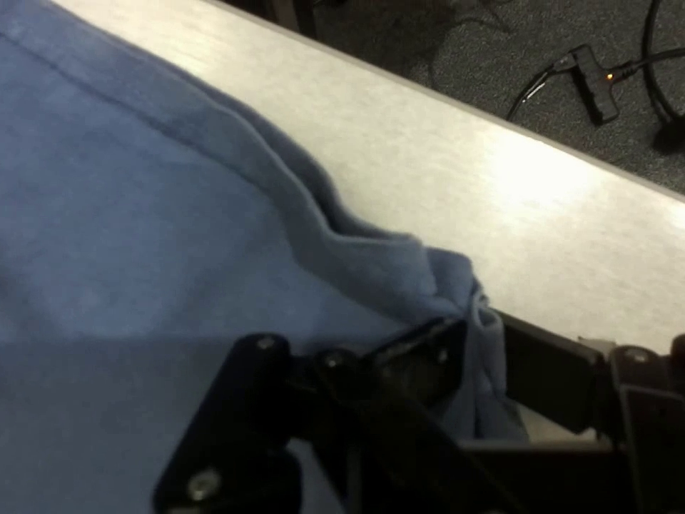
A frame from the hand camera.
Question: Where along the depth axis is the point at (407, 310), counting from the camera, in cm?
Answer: 15.3 cm.

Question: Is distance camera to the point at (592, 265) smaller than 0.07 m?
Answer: Nope.

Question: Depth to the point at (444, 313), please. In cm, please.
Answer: 15.1 cm.

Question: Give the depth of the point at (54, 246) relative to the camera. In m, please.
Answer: 0.163 m.

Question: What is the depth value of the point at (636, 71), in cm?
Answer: 87.3 cm.

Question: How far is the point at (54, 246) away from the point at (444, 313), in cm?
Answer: 12.0 cm.

